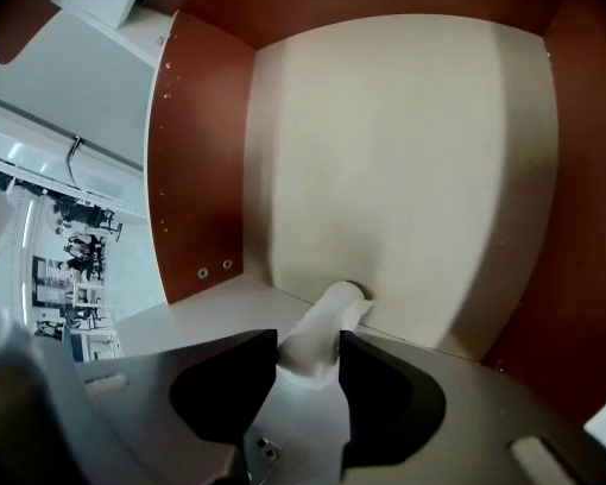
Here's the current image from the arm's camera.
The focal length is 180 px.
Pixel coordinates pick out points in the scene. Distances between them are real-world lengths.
The distance from the spot at 467,214 to the spot at 408,172 is 0.055 m.
In this image, the depth of the spot at 408,172 is roughly 0.118 m.
From the lens, the spot at 467,214 is about 0.102 m away.
The photo places the spot at 380,143 at a depth of 0.121 m.
Measured from the camera, the spot at 184,174 is 0.143 m away.
